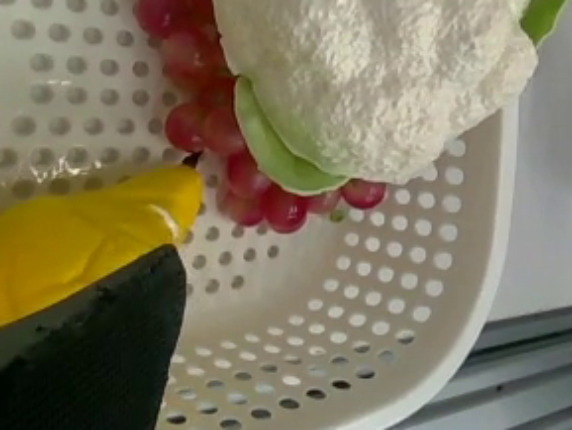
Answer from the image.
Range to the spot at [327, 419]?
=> Its depth is about 26.4 centimeters.
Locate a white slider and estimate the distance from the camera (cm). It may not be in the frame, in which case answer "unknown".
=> unknown
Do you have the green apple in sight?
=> no
